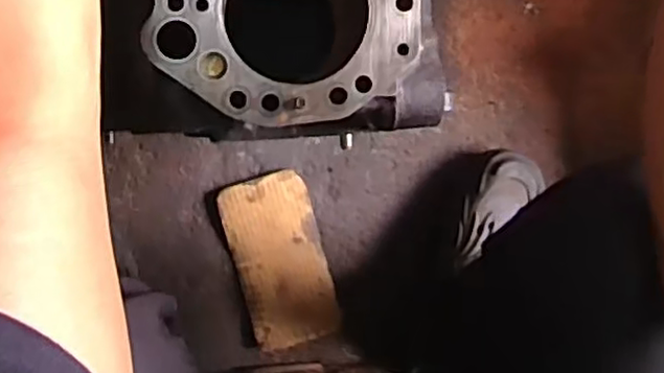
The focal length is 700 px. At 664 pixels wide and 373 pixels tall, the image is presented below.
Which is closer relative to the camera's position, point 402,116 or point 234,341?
point 402,116

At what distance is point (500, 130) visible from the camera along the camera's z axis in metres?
0.80

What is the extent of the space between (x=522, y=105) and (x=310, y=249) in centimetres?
28.8

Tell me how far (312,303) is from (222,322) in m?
0.10

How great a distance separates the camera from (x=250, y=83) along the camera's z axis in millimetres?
454

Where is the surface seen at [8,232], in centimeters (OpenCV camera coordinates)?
(-10.0, 1.4, 21.3)

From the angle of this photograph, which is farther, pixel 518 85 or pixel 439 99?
pixel 518 85

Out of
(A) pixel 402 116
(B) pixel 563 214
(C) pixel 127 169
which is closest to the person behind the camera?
(B) pixel 563 214

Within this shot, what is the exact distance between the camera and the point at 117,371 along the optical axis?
0.25 meters

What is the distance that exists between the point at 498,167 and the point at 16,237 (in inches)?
24.09

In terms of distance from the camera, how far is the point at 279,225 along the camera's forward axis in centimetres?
77.5

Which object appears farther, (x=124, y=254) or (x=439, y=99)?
(x=124, y=254)

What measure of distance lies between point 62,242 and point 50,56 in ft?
0.21

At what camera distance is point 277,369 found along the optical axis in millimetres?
801

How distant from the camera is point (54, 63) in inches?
9.17

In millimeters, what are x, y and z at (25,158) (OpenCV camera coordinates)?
(-99, -9, 222)

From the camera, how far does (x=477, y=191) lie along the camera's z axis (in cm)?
75.3

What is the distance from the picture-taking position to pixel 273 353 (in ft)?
2.64

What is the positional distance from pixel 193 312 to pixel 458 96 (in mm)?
383

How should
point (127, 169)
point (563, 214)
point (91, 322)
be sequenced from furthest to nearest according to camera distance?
point (127, 169) → point (563, 214) → point (91, 322)

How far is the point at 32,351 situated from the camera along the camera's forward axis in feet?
0.67

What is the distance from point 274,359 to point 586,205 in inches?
19.14

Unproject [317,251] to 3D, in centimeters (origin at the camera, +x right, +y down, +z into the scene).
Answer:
(-1.7, 7.2, 78.8)
